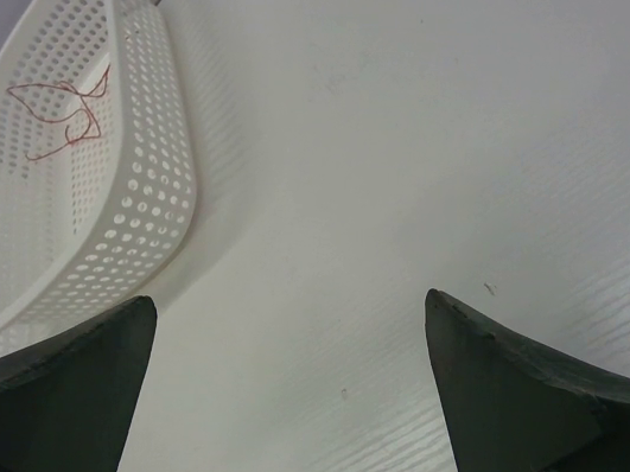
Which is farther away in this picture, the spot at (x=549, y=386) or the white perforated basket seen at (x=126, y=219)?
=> white perforated basket seen at (x=126, y=219)
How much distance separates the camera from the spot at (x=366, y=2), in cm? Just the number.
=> 31.6
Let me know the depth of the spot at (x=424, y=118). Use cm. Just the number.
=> 26.4
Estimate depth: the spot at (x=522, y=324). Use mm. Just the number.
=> 204
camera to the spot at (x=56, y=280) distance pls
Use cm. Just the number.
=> 28.8
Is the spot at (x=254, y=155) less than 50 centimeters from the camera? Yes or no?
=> Yes
